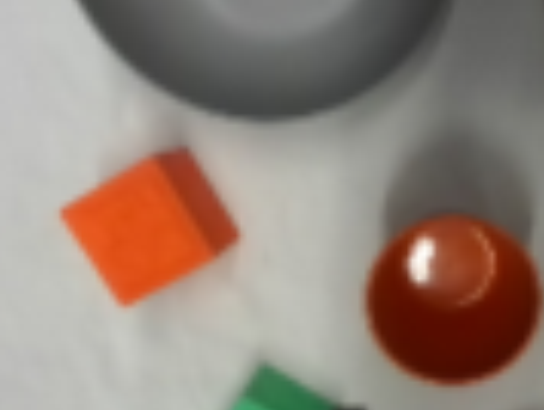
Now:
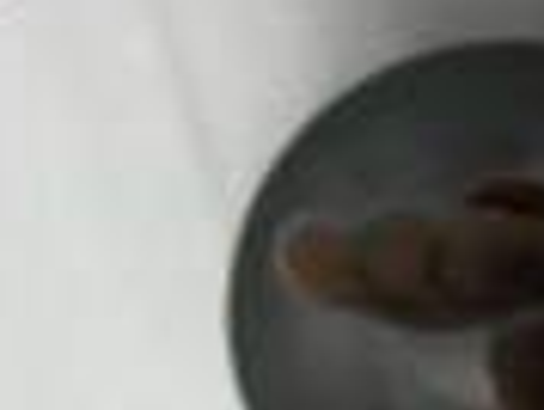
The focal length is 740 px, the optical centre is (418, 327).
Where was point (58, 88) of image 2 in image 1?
out of view
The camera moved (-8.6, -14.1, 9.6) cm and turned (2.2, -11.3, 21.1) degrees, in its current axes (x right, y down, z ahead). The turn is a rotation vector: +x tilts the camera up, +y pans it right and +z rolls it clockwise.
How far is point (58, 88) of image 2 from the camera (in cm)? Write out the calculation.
Match in image 1: out of view, so can't triangulate
Estimated depth ≈ 28.1 cm
